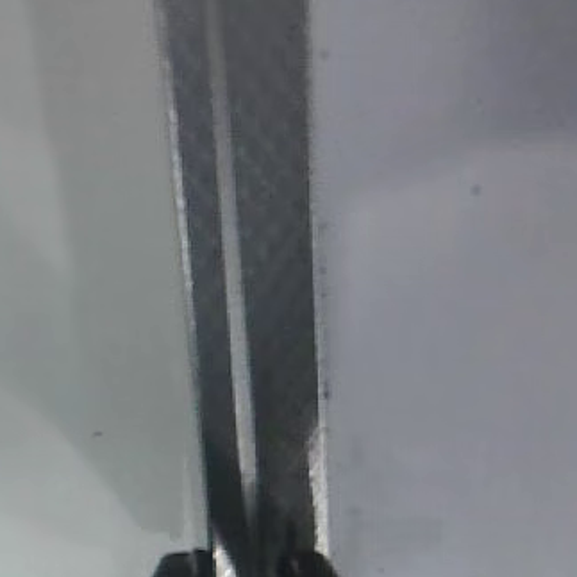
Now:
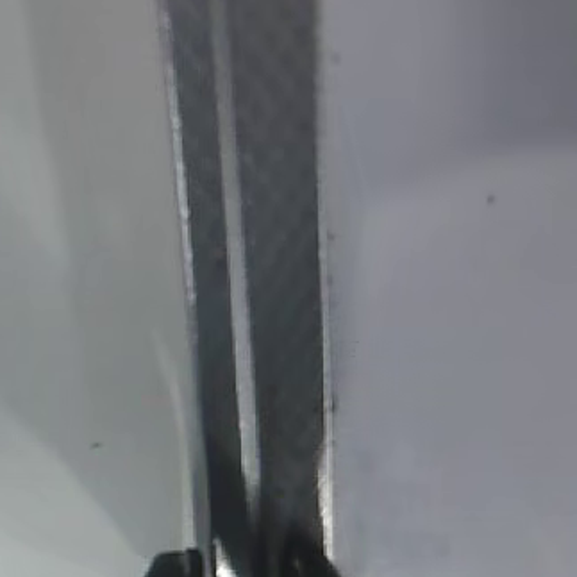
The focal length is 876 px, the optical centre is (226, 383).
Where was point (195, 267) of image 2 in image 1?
[198, 259]
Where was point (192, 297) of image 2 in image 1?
[194, 288]
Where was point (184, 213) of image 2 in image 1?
[180, 203]
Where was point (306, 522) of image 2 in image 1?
[300, 511]
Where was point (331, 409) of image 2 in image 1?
[324, 396]
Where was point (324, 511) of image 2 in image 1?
[318, 498]
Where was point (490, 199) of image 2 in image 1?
[478, 191]
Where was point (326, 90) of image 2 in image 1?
[320, 89]
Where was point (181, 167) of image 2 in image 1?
[183, 163]
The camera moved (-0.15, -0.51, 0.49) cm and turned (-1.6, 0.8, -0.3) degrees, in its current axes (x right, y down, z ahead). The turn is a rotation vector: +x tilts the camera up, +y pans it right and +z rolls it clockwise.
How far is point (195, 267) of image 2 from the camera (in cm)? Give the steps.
In image 1: (198, 259)
Lens distortion: small
With the camera's turn undone = (198, 259) rotated by (1.6, -0.8, 0.3) degrees = (186, 234)
Shift in y = 234 - 267 = -33 px
Pixels from centre = 234 - 383 = -149 px
Depth = (focal length · move down - pixels from centre · move ahead) / shift = (876 · (-0.51) - (-149) · 0.49) / (-33) = (-446.76 - (-73.01)) / (-33) = -373.75 / (-33) = 11.3 cm
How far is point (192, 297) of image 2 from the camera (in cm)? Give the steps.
In image 1: (194, 288)
Lens distortion: small
With the camera's turn undone = (194, 288) rotated by (1.6, -0.8, 0.3) degrees = (182, 263)
Shift in y = 263 - 297 = -34 px
Pixels from centre = 263 - 383 = -120 px
Depth = (focal length · move down - pixels from centre · move ahead) / shift = (876 · (-0.51) - (-120) · 0.49) / (-34) = (-446.76 - (-58.8)) / (-34) = -387.96 / (-34) = 11.4 cm
